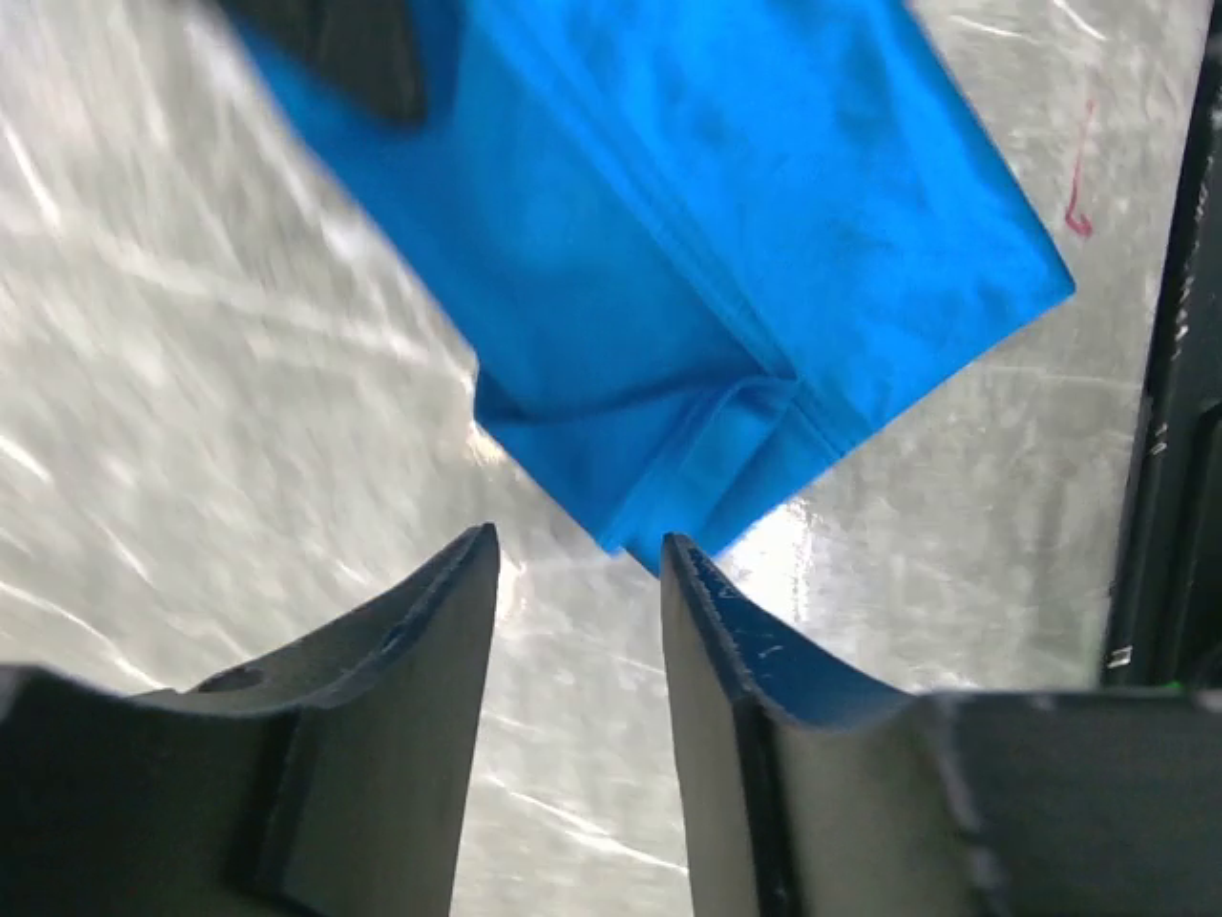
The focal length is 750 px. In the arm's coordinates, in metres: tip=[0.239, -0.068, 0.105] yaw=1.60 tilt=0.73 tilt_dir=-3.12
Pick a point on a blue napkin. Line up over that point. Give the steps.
Blue napkin: at (715, 234)
Where the gripper would land: (590, 482)
Gap right in the image ~ 0.037 m
Gap up in the image ~ 0.075 m
Image right, in the arm's axes = (cos(yaw), sin(yaw)) = (cos(1.60), sin(1.60)) = (-0.029, 1.000)
Image up, in the arm's axes = (-sin(yaw), cos(yaw)) = (-1.000, -0.029)
Move = gap right * image right + gap up * image up = 0.037 * (-0.029, 1.000) + 0.075 * (-1.000, -0.029) = (-0.076, 0.035) m
New position = tip + move = (0.239, -0.068) + (-0.076, 0.035) = (0.163, -0.033) m
Length of the move = sqrt((-0.076)**2 + 0.035**2) = 0.084 m
Lined up to begin with (within 0.02 m)? 0.084 >= 0.02, so no
